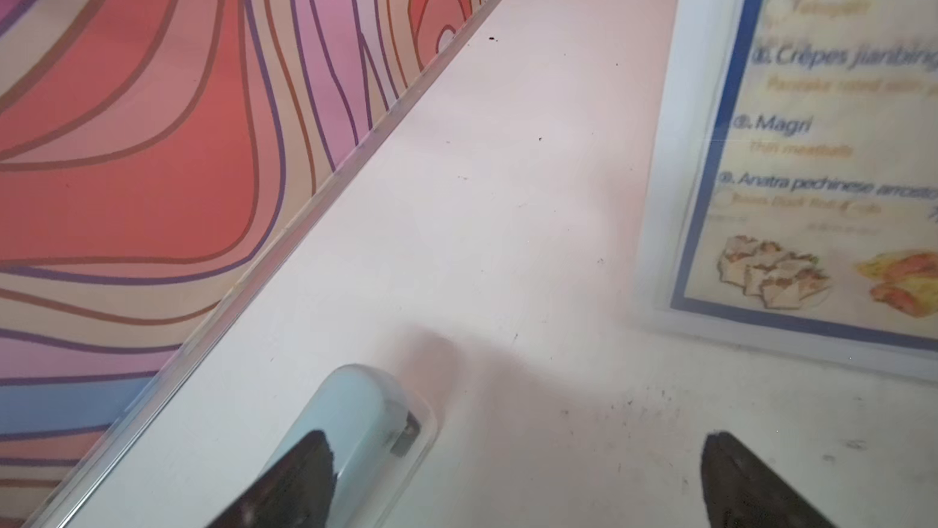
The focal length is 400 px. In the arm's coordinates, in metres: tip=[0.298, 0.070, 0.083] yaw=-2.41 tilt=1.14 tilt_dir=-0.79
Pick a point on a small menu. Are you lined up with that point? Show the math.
Small menu: at (889, 217)
Going straight down, the gripper lands at: (532, 495)
Gap right in the picture ≈ 0.108 m
Gap up in the picture ≈ 0.053 m
Picture right, in the arm's axes = (cos(yaw), sin(yaw)) = (cos(-2.41), sin(-2.41)) = (-0.744, -0.668)
Picture up, in the arm's axes = (-sin(yaw), cos(yaw)) = (0.668, -0.744)
Move = gap right × picture right + gap up × picture up = 0.108 × (-0.744, -0.668) + 0.053 × (0.668, -0.744) = (-0.045, -0.112) m
New position = tip + move = (0.298, 0.070) + (-0.045, -0.112) = (0.253, -0.042) m
Distance to move = √((-0.045)² + (-0.112)²) = 0.121 m
Lined up (within 0.02 m)? 0.121 ≥ 0.02, so no
